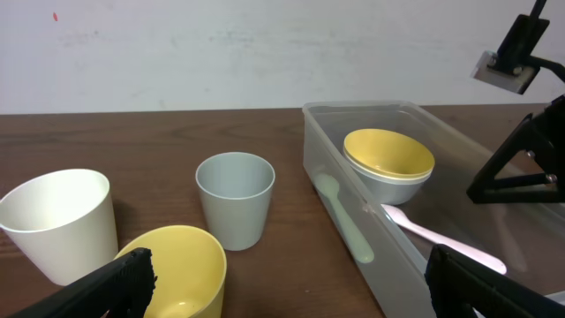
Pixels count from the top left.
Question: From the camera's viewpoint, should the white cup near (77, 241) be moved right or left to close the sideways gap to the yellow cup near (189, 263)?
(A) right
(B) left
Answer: A

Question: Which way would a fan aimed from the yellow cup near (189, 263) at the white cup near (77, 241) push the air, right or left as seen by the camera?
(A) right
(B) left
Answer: B

